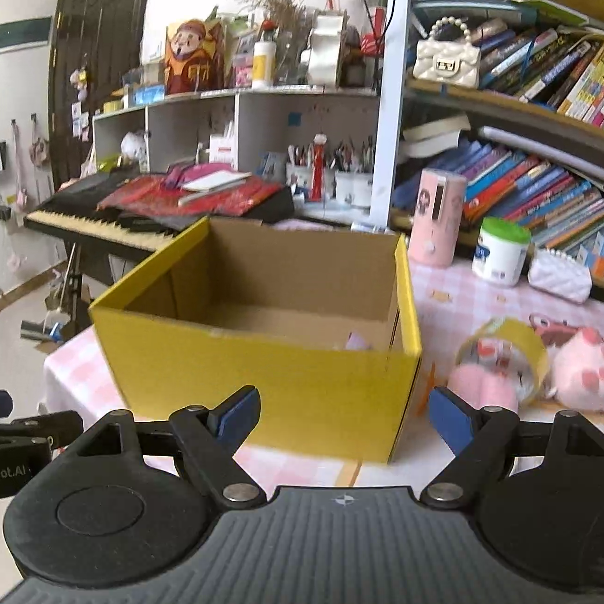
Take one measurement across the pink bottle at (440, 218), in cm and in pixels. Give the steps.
Real size ≈ 8.0 cm
Opposite edges: (414, 214), (460, 222)
Size in the image = √((460 - 414)² + (222 - 214)²) = 47 px
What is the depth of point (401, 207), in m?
0.731
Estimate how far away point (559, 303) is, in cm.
52.4
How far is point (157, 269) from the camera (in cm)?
29.1
